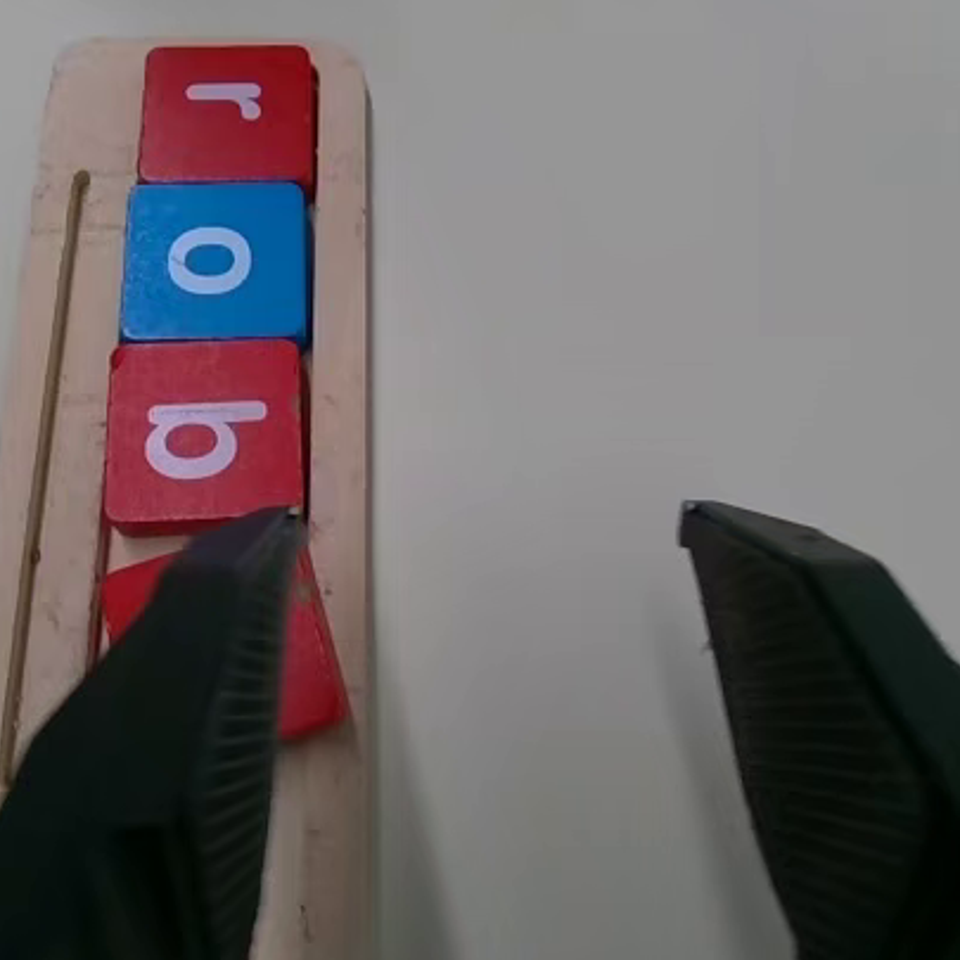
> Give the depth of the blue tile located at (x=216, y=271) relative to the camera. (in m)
0.155 m
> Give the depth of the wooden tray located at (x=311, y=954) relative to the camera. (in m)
0.121 m
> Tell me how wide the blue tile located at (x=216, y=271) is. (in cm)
3.0 cm
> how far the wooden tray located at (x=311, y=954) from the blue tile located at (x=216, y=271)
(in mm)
103 mm
